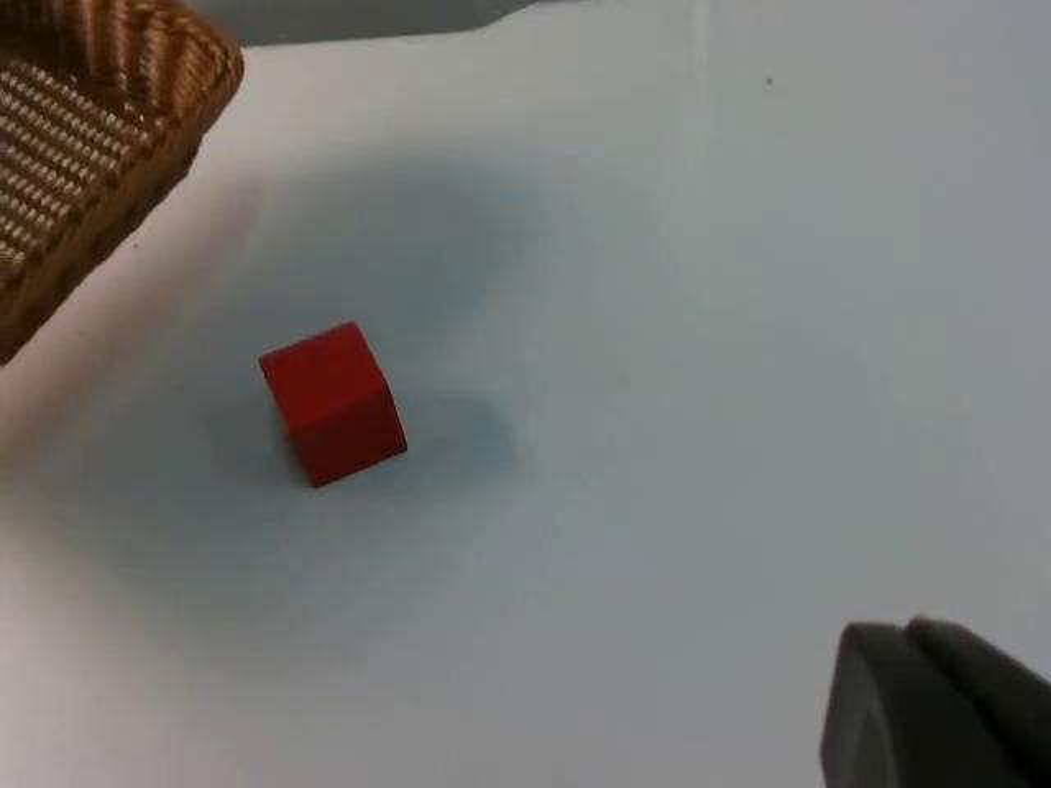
the cube at (334, 404) longest visible dimension (centimeters) = 7
the cube at (334, 404) physical width (centimeters) = 5
the basket at (100, 133) distance from lens (centimeters) = 52
depth to the cube at (334, 404) (centimeters) = 45
